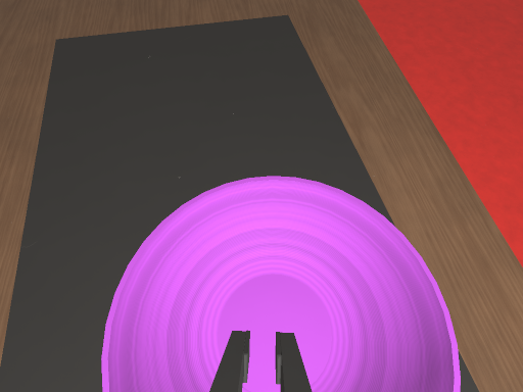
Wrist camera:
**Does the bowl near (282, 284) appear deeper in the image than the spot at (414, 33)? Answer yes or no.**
no

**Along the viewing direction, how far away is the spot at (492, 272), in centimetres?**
23.0 cm

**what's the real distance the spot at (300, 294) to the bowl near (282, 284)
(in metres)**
0.015 m

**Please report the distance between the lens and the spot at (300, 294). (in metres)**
0.212 m

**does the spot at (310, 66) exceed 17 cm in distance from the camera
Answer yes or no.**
yes

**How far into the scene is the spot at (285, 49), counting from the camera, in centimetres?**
36.3 cm

